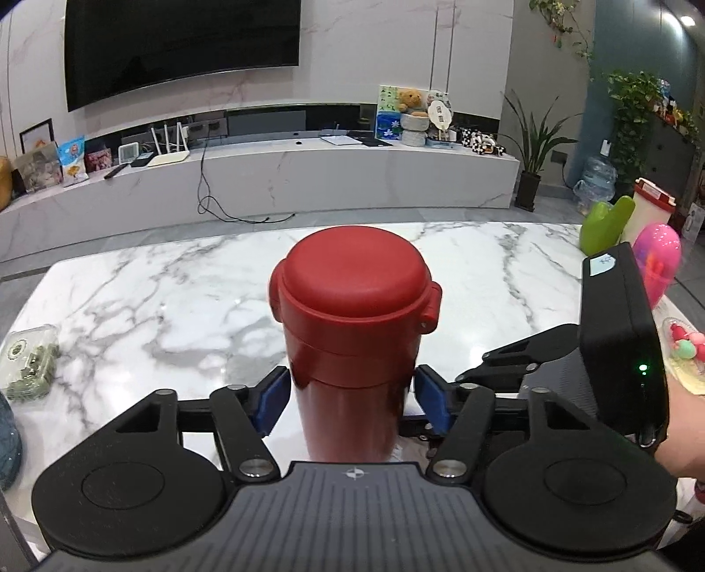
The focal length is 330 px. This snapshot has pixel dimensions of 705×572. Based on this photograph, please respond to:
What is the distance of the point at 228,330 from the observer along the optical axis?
317 millimetres

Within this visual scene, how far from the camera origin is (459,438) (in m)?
0.07

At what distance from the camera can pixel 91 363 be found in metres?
0.26

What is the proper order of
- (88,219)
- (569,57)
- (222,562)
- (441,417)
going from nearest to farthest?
(222,562)
(441,417)
(88,219)
(569,57)

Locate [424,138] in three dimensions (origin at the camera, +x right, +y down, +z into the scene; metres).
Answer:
(0.338, -0.751, 1.437)

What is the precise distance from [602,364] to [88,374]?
0.40m

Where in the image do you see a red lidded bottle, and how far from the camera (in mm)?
(353, 335), 98 mm

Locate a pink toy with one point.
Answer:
[659, 260]

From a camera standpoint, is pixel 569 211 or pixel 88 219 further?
pixel 569 211

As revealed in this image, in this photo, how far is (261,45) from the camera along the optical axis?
3.478ft

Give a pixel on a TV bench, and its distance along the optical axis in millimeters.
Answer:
(265, 176), 1292 millimeters

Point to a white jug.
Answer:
(648, 211)

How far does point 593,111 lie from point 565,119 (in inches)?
14.93

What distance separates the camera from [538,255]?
0.48 metres

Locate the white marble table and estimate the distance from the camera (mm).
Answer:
(154, 308), 334 mm

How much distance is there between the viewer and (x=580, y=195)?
1803 mm

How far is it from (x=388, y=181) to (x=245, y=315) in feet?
4.11

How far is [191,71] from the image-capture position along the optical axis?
3.440 ft

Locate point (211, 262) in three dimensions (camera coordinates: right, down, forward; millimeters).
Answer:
(-192, -43, 413)

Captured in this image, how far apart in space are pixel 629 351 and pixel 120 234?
169.2 centimetres

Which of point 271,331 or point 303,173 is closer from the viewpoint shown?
point 271,331

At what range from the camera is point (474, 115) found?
5.036 feet
